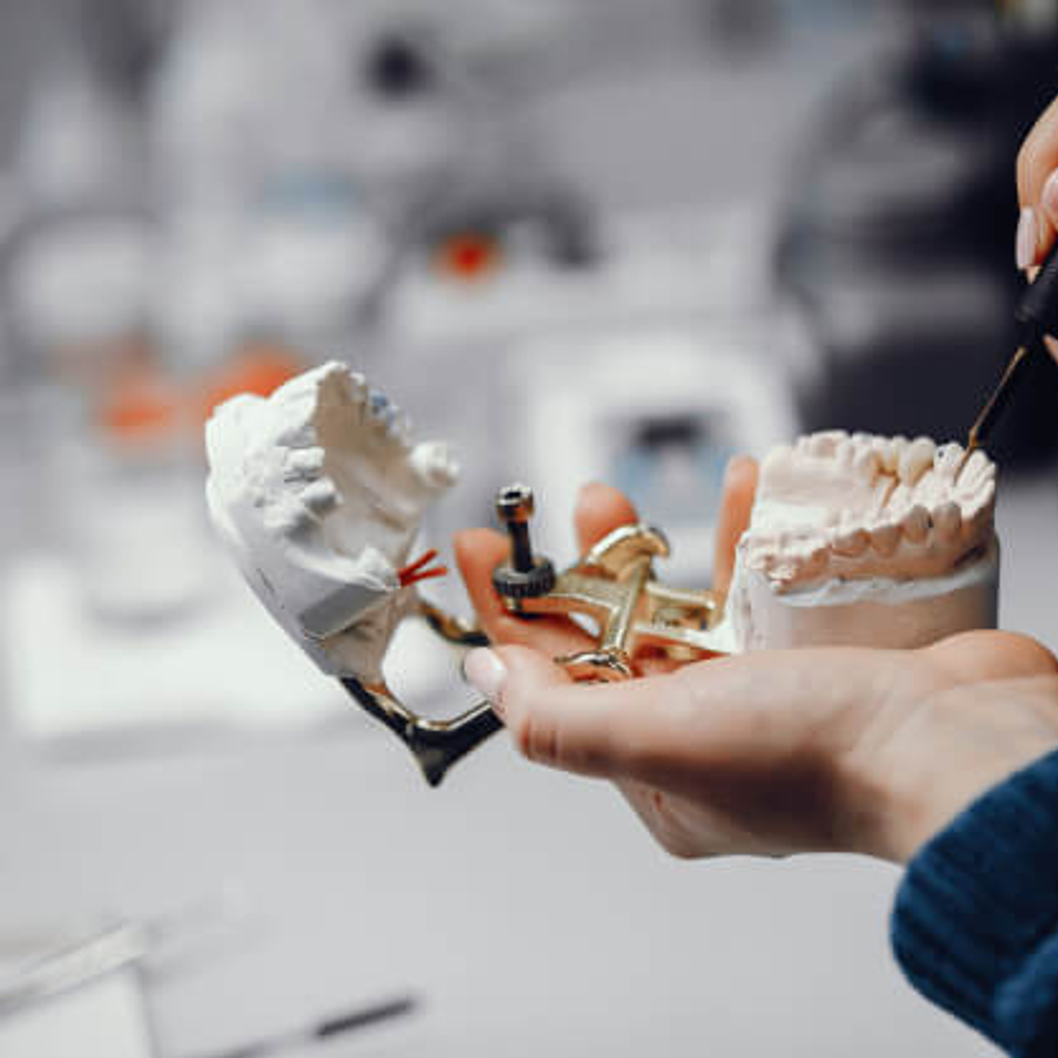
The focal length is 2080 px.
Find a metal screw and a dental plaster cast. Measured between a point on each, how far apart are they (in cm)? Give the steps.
Metal screw: at (523, 551), depth ≈ 53.0 cm
Dental plaster cast: at (326, 511), depth ≈ 48.5 cm
Gap across the image ≈ 4.1 cm
Depth gap = 53.0 - 48.5 = 4.5 cm
Straight-line distance = √(gap across the image² + depth gap²) = √(4.1² + 4.5²) = 6.1 cm
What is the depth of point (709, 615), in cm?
55.3
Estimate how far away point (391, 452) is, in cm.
53.3
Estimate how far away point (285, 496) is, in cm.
48.2
